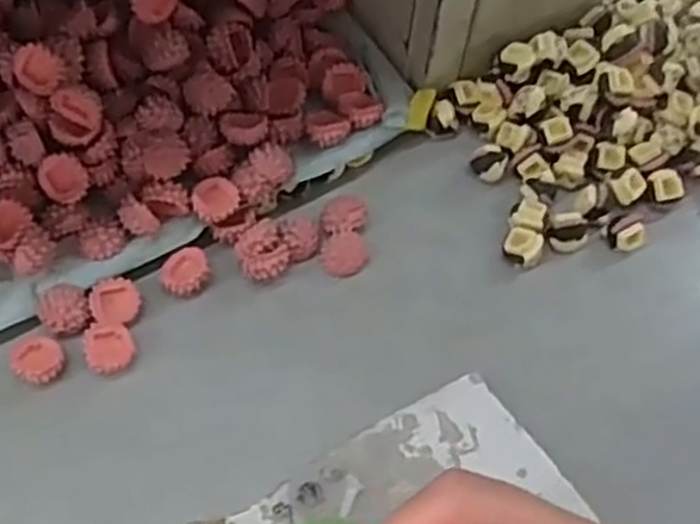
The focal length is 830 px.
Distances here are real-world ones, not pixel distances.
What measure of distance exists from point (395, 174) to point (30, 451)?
0.19 meters

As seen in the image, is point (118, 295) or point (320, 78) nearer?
point (118, 295)

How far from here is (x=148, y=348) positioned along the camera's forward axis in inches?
12.75

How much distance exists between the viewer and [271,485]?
0.30 m

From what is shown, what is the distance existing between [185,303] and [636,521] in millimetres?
190

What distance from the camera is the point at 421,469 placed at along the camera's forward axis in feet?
0.99

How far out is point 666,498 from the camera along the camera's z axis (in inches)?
12.27

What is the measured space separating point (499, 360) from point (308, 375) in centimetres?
7.5

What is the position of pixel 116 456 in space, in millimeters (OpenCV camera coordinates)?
(-87, 73, 306)

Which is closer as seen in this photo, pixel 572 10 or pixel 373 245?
pixel 373 245

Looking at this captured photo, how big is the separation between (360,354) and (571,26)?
0.20m

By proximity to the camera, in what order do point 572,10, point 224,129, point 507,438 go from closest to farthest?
point 507,438, point 224,129, point 572,10

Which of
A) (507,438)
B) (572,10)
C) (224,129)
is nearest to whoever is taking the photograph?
(507,438)

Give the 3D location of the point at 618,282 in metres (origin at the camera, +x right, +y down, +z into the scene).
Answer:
(0.112, 0.009, 0.355)

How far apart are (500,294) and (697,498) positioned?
0.342 ft

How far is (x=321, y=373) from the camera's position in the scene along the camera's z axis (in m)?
0.32

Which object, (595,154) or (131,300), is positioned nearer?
(131,300)

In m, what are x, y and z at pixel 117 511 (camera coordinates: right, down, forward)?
(-0.084, 0.090, 0.296)

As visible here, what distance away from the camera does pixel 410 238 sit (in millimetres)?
357

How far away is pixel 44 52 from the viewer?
1.050 ft

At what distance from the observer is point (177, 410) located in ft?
1.03

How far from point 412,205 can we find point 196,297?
0.336 feet

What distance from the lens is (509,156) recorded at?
0.38m
